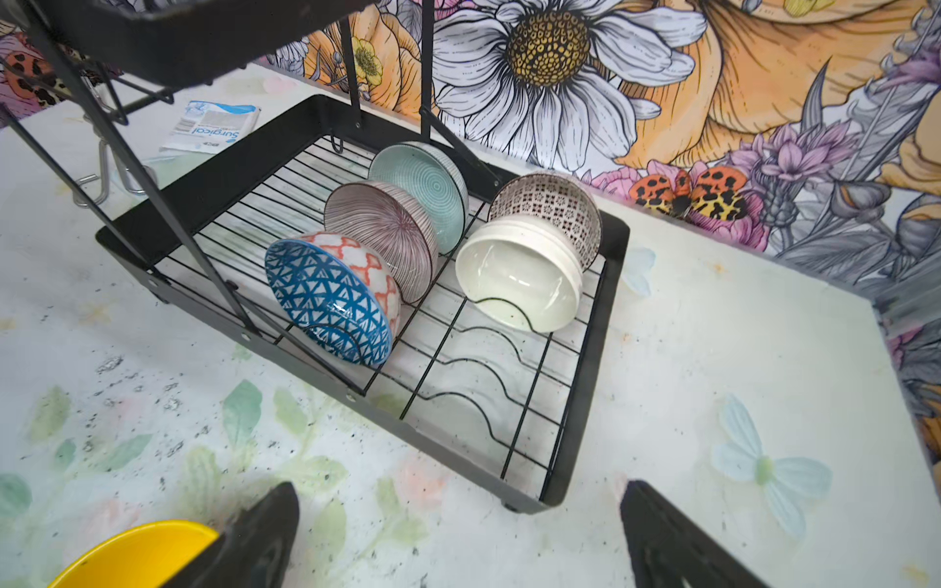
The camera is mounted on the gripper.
Is the blue triangle bowl at (326, 301) less or more of a hazard to an arm working on the right side of the view than to one on the left? Format: JSON Answer: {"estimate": "less"}
Tapping the blue triangle bowl at (326, 301) on its left edge sends it which way, away from the centre or toward the centre of the image? Format: JSON Answer: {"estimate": "toward the centre"}
